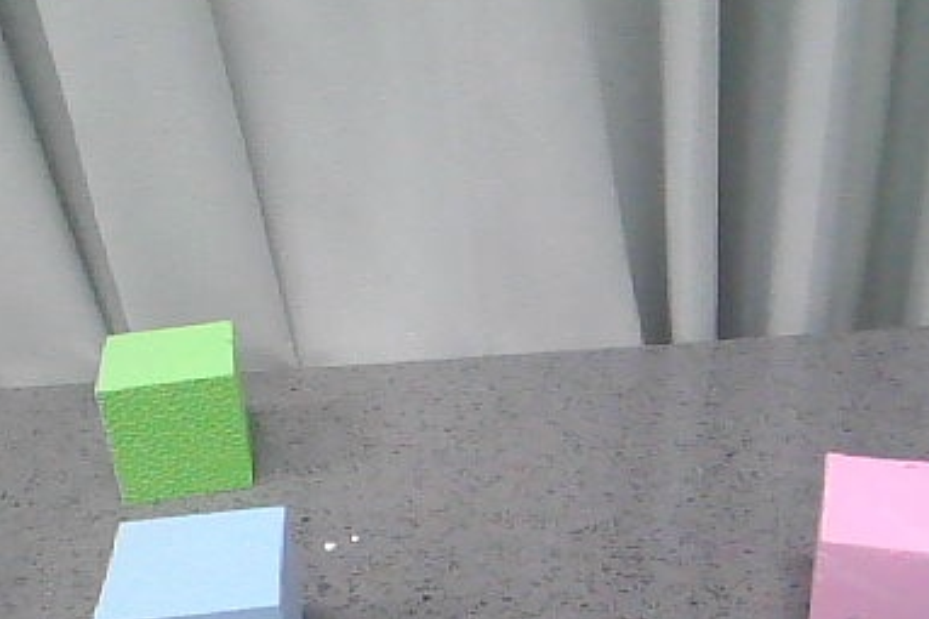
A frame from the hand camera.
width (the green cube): 2.4 inches
